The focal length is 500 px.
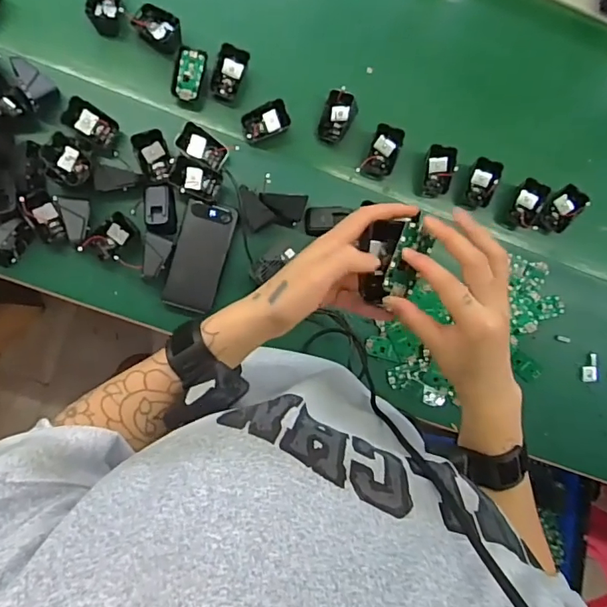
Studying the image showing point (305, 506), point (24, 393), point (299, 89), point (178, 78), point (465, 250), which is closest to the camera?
point (305, 506)

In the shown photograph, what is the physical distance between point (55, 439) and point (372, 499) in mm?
211

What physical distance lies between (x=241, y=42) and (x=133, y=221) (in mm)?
369

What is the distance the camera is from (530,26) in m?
0.913

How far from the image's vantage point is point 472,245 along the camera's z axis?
1.259ft

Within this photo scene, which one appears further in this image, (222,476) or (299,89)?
(299,89)

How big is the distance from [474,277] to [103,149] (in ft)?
1.832

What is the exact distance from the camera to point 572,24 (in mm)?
879

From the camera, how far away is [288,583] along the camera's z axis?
22.7cm

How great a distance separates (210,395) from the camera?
369 mm

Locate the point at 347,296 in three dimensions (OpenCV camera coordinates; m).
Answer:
(0.039, -0.006, 0.442)

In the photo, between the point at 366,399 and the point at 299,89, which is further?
the point at 299,89

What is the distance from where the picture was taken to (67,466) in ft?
1.093

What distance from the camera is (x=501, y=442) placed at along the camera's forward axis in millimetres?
436

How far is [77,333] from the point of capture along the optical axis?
55.58 inches

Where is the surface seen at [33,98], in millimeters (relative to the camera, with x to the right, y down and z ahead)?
(-368, -279, 685)

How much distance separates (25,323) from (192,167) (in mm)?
927

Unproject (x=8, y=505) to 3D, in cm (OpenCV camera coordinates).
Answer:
(-15.9, 10.9, 27.0)

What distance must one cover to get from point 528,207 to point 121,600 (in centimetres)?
75.0

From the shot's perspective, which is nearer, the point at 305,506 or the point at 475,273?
the point at 305,506

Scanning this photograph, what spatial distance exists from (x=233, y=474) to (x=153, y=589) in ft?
0.245

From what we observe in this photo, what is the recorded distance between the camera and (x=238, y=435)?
12.18 inches

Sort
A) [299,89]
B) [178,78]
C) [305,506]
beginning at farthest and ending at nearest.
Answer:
[299,89], [178,78], [305,506]
